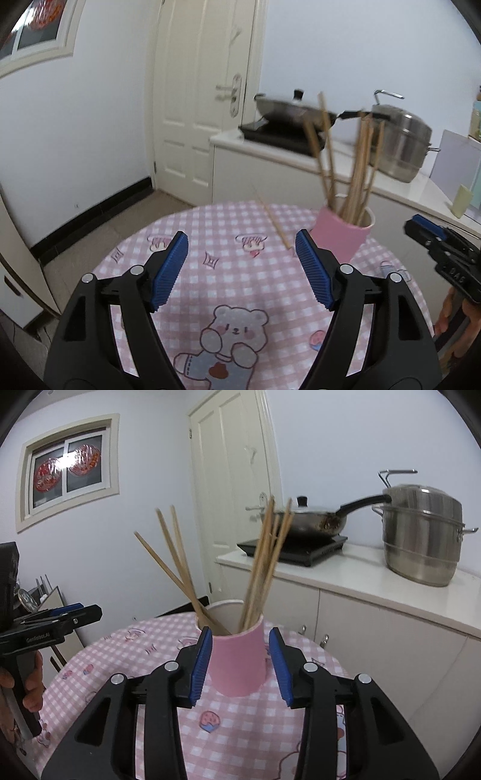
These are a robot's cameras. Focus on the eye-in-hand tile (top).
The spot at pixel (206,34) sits 0.862 metres from the camera.
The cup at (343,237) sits 0.199 metres from the camera.
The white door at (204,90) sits 1.041 metres from the camera.
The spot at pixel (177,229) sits 0.305 metres from the camera.
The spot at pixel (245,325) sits 0.173 metres from the camera.
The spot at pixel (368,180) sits 0.434 metres from the camera.
